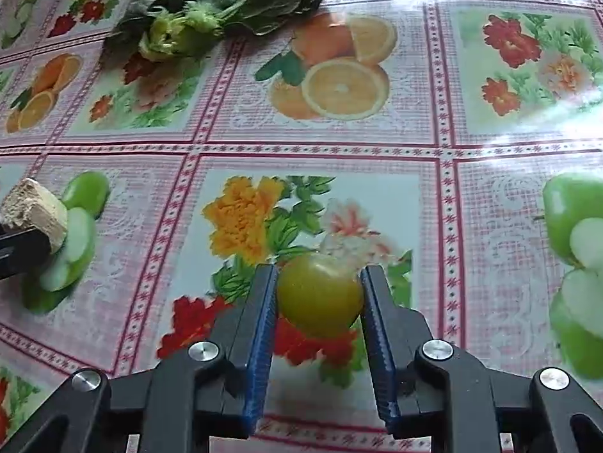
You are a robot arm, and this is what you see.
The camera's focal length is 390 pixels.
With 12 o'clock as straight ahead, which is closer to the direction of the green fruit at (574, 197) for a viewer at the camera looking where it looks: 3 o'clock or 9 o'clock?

3 o'clock

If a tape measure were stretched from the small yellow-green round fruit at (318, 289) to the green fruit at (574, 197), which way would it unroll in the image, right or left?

right

